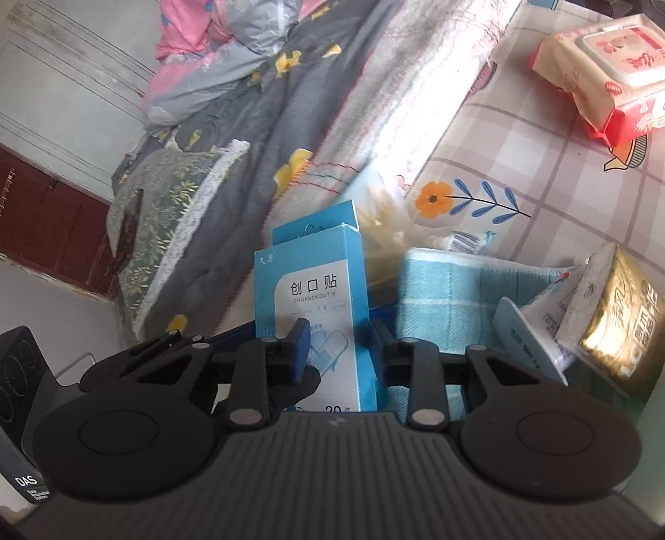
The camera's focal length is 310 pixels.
> More than 7.3 cm between the camera and the light blue towel @ x=466, y=291?
Yes
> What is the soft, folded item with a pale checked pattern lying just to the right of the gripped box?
A folded towel
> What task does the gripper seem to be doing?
It seems to be picking up or putting down a small box of plasters among other household items.
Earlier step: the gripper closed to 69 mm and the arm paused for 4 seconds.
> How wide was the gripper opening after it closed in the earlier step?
69 mm
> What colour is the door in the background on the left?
Brown
